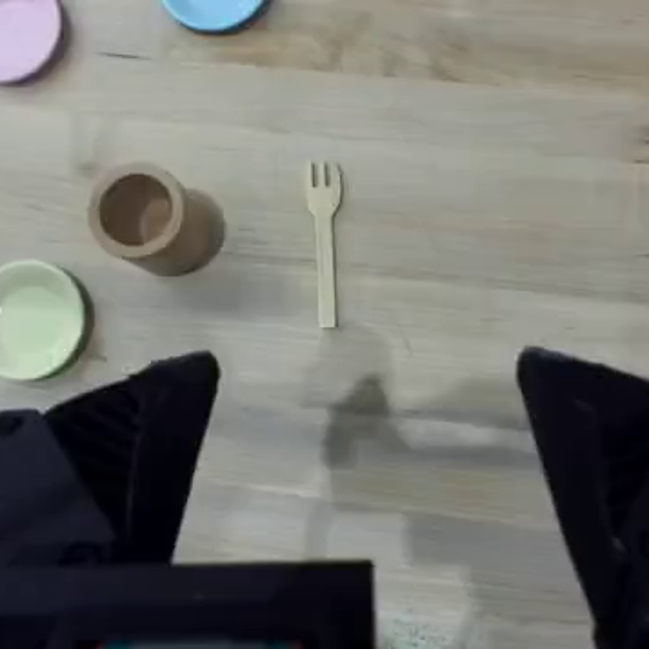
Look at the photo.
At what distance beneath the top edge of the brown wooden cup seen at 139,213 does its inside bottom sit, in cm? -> 4.6 centimeters.
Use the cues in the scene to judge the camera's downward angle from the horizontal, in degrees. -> 81 deg.
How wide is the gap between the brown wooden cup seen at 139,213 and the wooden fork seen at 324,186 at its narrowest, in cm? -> 5.5 centimeters.
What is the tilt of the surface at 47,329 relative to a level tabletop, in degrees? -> 3 deg.
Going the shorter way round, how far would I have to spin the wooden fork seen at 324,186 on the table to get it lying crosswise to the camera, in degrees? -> 89 deg.
